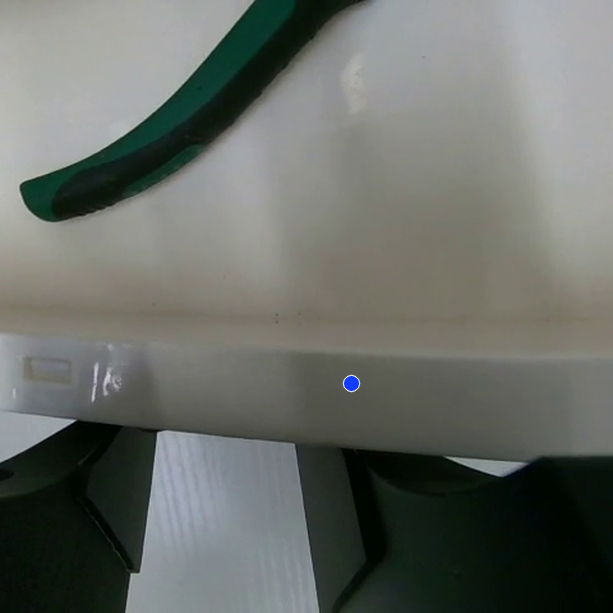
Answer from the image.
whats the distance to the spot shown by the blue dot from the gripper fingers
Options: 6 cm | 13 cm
6 cm
